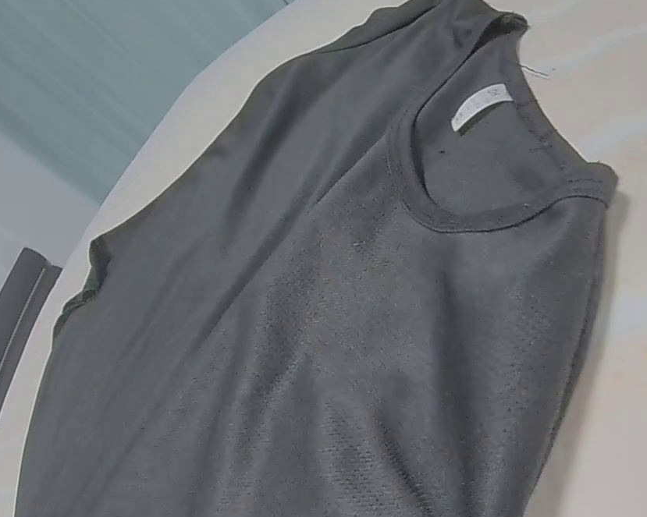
Prompt: what depth is point column 417, row 131 at
(in cm) Round it.
Response: ~19 cm

Prompt: How much farther from the viewer is point column 345, row 317 than point column 335, row 466? (in cm) Round it.
Response: ~4 cm

Prompt: Can you tell how far point column 584, row 86 is from the camera? (in cm) Round it.
Response: ~16 cm

Prompt: Taking depth into account, what's the distance between point column 345, row 317 and point column 417, row 131? (in cm) Round it.
Response: ~10 cm

